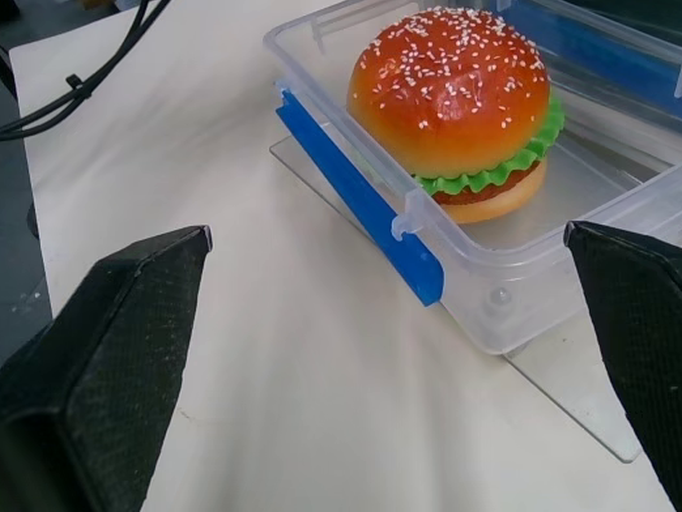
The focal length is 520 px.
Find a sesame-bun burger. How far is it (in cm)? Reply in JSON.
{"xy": [448, 88], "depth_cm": 21.1}
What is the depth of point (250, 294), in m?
0.269
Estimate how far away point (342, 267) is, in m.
0.271
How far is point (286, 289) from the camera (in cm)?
26.8
